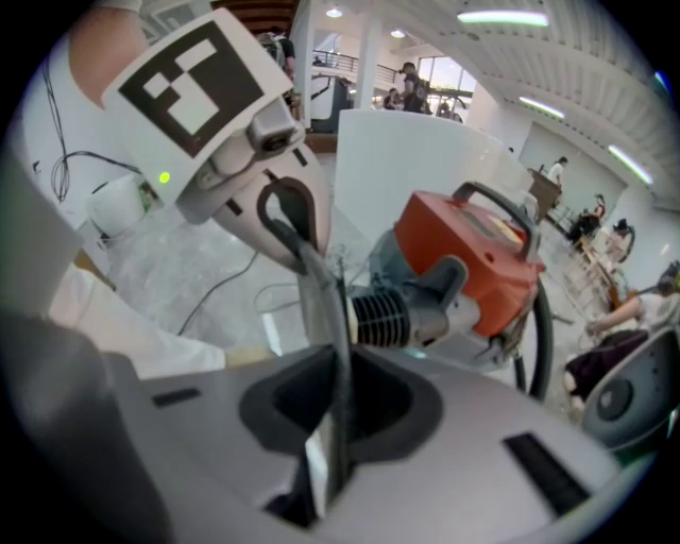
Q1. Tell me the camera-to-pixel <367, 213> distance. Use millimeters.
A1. about 762 millimeters

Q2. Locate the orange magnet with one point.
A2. not in frame

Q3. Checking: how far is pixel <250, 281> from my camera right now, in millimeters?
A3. about 593 millimeters

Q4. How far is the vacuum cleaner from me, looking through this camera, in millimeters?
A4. about 116 millimeters

